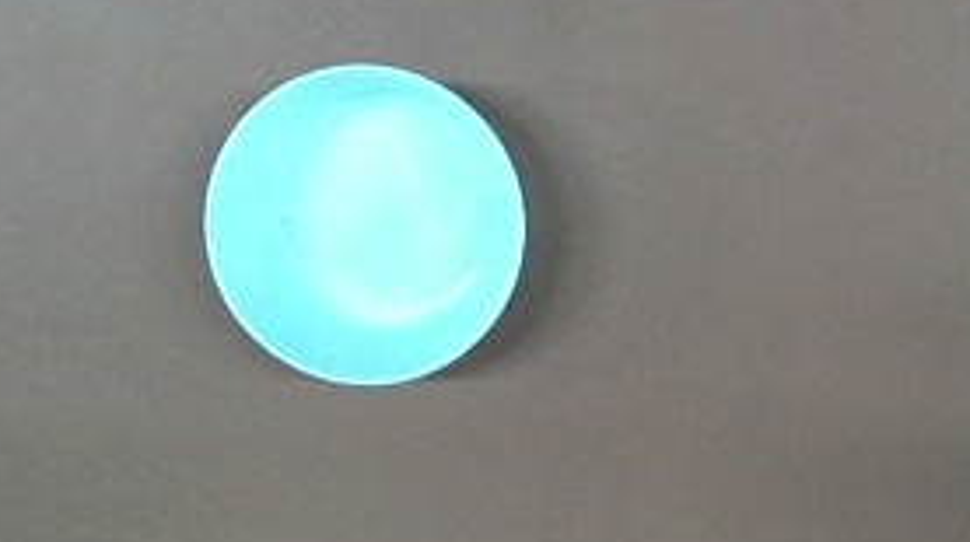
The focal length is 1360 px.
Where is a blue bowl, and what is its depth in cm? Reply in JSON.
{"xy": [365, 222], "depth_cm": 54.2}
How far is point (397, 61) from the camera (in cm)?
54.1
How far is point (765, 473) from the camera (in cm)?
53.8
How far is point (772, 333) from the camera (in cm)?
53.5
